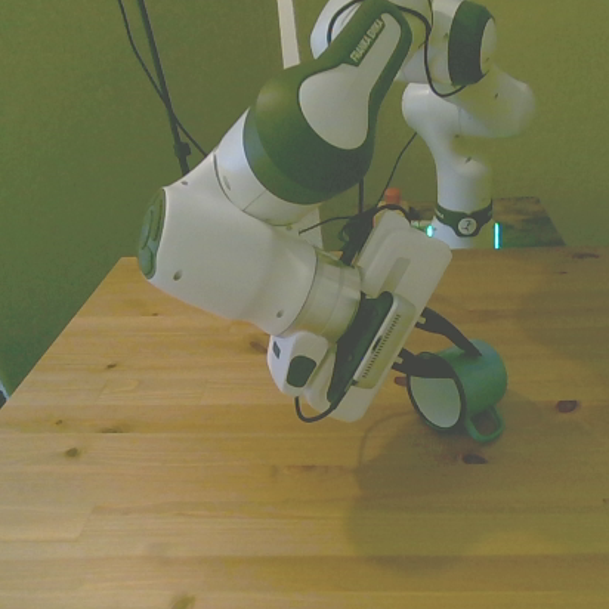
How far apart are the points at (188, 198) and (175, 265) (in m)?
0.05
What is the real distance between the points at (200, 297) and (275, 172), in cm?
11.5
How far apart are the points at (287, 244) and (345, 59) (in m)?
0.16
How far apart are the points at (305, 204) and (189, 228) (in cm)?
9.1
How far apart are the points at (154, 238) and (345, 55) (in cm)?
21.1
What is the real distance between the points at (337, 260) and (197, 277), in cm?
12.5
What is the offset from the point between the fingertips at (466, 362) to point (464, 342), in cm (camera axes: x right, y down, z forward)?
-0.5, -2.4, -2.6
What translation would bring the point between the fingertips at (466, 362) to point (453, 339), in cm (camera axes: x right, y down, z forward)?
-1.9, -2.8, -3.3
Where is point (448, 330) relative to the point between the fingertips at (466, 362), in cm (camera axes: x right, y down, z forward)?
-2.4, -3.7, -3.9
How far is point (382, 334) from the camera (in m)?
0.54
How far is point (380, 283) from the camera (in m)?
0.53
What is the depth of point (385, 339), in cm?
54.7
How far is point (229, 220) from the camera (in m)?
0.45
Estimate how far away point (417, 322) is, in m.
0.56
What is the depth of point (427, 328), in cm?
57.0
